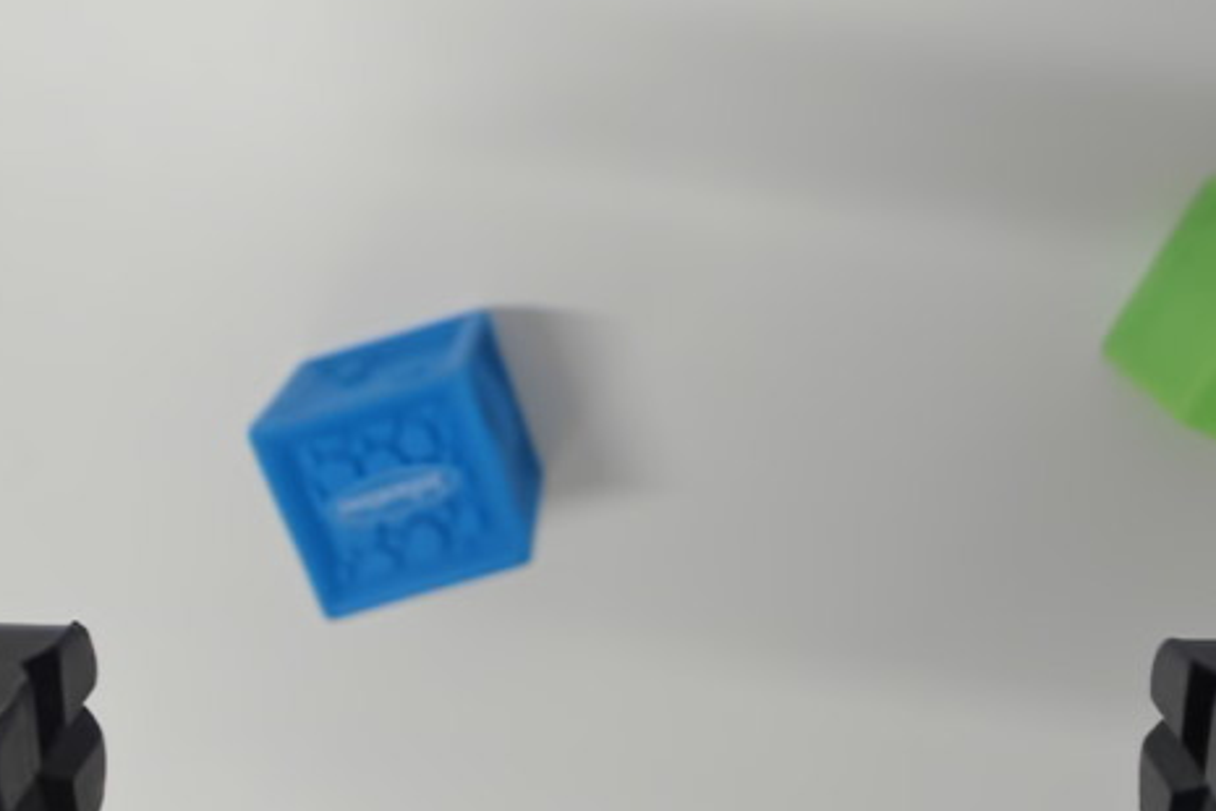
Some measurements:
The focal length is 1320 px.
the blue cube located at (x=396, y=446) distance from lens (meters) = 0.316
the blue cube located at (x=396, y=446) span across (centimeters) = 6.7
